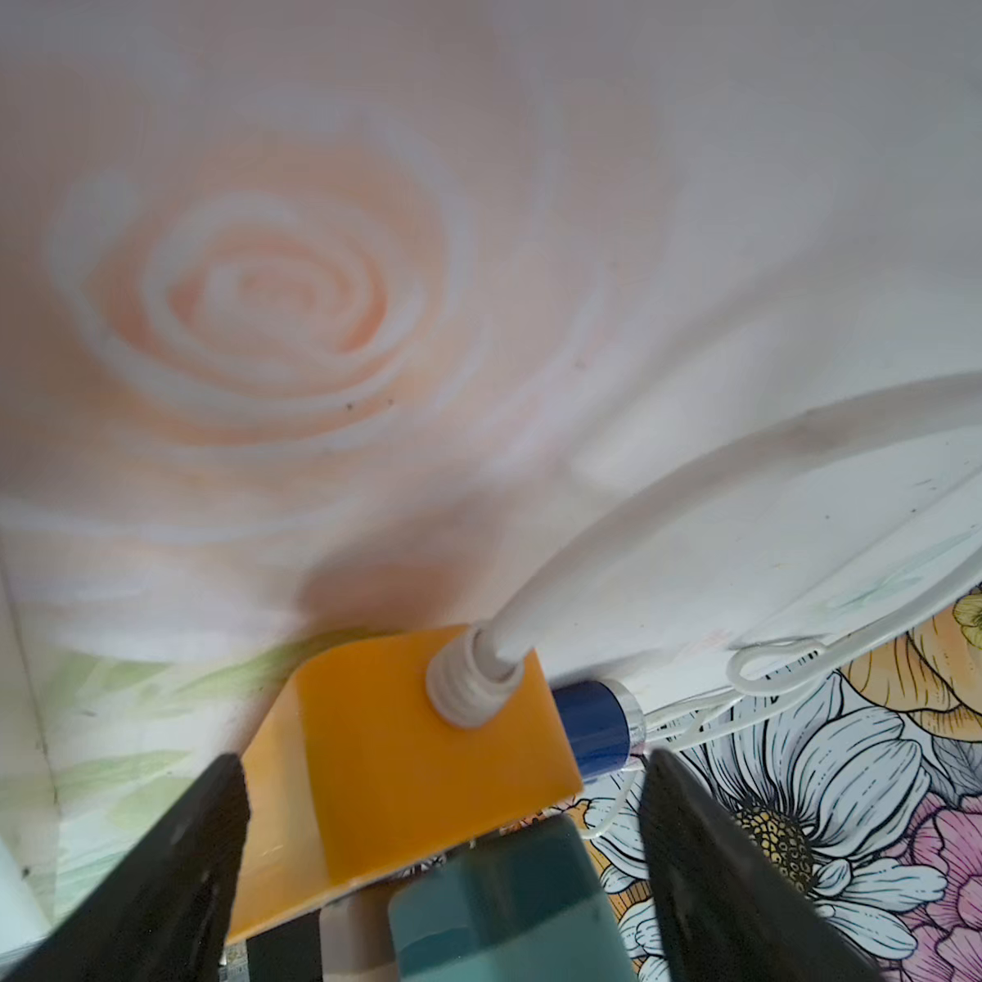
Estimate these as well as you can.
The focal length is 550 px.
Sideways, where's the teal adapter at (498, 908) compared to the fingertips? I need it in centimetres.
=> right: 0.9 cm
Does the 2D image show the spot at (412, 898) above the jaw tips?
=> no
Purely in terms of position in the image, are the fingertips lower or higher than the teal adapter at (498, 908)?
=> higher
